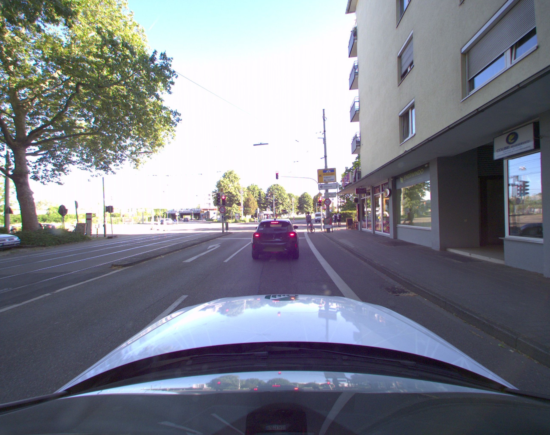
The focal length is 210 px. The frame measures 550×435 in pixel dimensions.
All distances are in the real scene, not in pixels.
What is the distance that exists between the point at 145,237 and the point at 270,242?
14924 mm

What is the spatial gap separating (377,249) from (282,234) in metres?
3.73

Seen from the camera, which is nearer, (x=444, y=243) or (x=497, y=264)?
(x=497, y=264)

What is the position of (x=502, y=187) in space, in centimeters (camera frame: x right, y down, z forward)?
(538, -69, 494)

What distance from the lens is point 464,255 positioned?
6083 millimetres

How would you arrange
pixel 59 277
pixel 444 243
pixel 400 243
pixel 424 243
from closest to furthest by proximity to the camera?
pixel 59 277 < pixel 444 243 < pixel 424 243 < pixel 400 243

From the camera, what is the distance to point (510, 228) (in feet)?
16.8

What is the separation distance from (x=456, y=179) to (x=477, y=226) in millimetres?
1713

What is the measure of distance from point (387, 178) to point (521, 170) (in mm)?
6269

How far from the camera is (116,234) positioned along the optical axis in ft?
73.5

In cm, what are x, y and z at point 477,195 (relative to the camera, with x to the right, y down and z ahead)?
(697, -72, 721)

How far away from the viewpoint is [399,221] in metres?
10.6

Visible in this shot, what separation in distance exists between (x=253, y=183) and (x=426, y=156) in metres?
72.5

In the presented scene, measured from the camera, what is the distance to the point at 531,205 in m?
4.38

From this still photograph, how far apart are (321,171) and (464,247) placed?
11993 mm

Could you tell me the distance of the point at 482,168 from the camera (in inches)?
279

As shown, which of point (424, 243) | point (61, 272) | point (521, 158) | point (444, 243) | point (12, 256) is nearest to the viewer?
point (521, 158)

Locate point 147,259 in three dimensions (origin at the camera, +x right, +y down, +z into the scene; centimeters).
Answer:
(-465, 150, 727)

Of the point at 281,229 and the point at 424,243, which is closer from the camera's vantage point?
the point at 281,229

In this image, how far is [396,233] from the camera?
1054 cm

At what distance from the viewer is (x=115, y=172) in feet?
70.9

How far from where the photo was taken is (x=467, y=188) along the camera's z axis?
6945 millimetres

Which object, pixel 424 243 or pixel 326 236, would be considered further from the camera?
pixel 326 236
